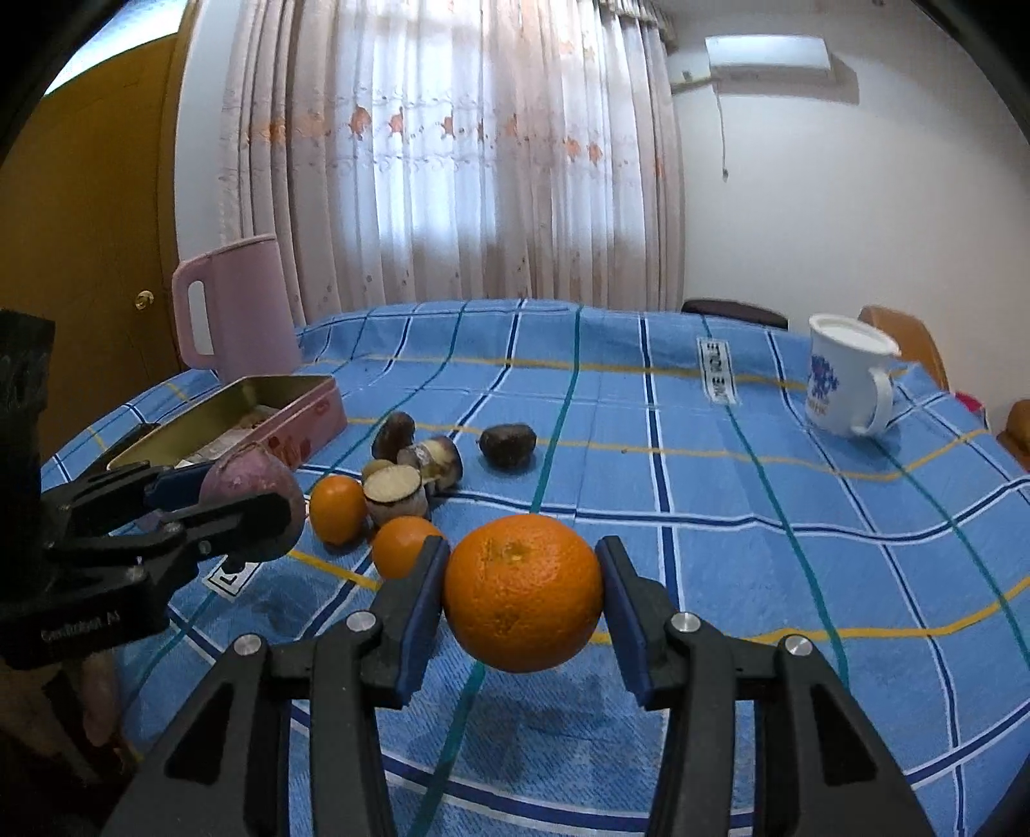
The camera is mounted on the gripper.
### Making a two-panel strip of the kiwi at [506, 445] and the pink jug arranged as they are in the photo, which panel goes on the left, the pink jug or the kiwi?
The pink jug

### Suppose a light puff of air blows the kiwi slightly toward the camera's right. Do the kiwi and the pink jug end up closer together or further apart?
Further apart

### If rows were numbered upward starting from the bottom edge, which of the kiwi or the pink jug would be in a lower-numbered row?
The kiwi

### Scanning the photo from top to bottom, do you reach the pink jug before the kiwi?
Yes

